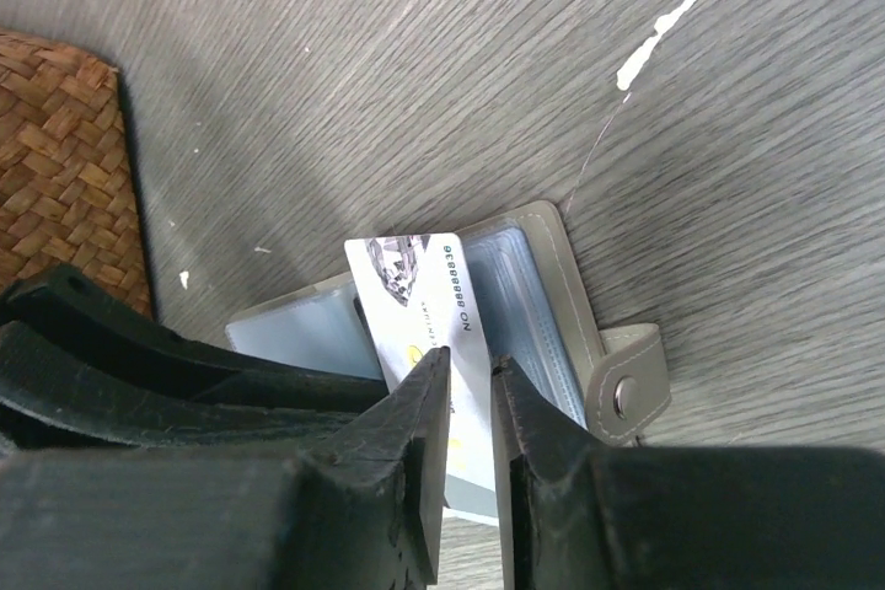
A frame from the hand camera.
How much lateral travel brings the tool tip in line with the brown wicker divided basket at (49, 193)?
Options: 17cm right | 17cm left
17cm left
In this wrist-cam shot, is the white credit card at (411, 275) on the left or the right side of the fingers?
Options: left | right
left
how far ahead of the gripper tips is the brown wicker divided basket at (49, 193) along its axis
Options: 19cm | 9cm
9cm
